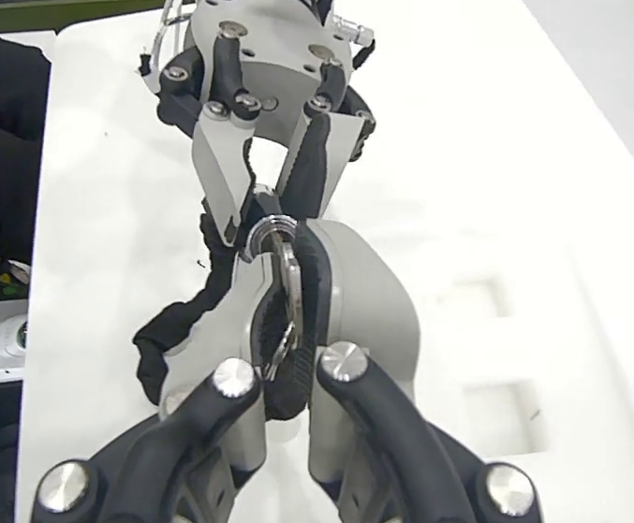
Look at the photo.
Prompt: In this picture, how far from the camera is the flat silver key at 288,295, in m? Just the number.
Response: 0.111

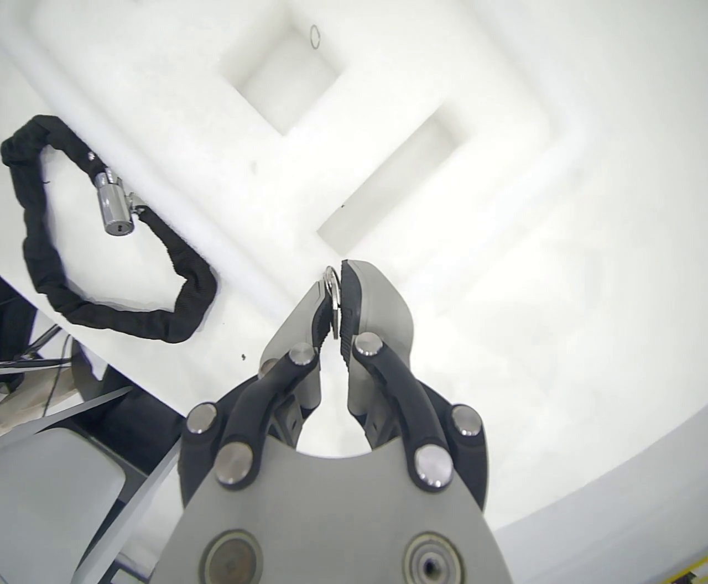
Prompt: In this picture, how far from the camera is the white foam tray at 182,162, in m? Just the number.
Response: 0.174

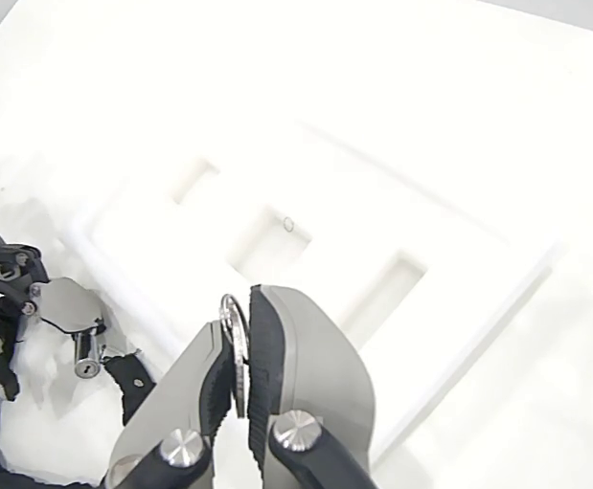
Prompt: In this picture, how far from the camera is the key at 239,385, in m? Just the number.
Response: 0.113

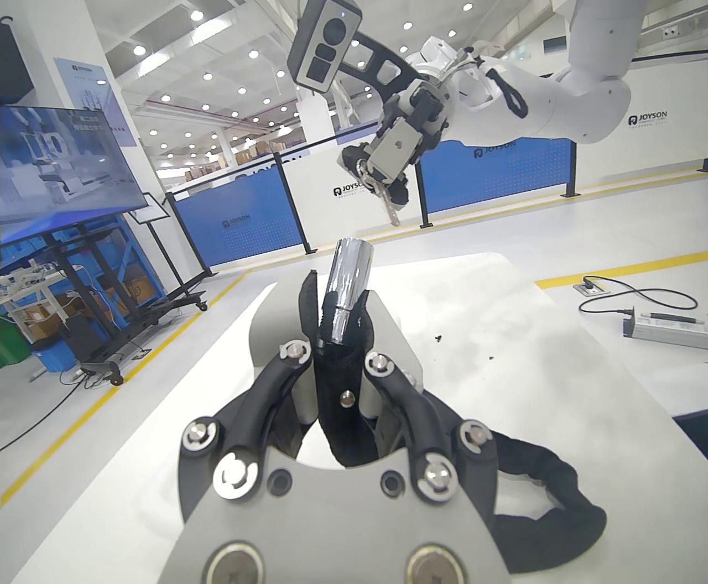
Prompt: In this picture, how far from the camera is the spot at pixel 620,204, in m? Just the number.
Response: 2.011

